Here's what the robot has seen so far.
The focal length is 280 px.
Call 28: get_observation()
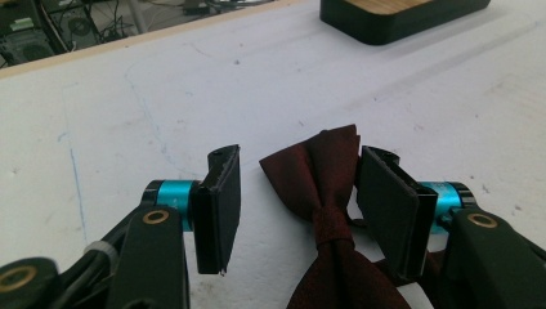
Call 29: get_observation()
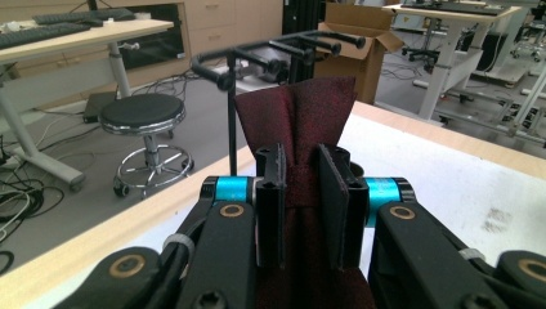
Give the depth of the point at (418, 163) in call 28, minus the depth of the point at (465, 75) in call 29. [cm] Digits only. -189.8
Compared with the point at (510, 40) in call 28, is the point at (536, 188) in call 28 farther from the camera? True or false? false
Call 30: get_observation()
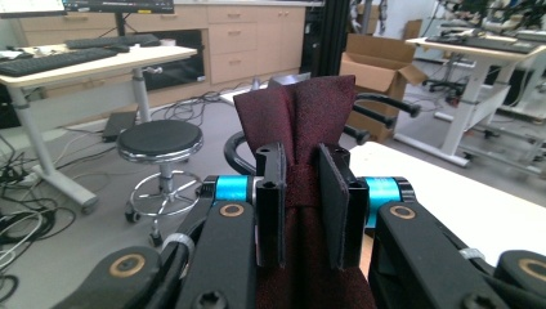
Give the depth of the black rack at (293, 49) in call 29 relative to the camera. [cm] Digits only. 24.0
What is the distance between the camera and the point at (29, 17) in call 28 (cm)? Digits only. 108.1
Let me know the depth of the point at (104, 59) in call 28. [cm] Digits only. 27.0
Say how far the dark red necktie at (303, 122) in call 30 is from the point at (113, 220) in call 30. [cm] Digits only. 136.8
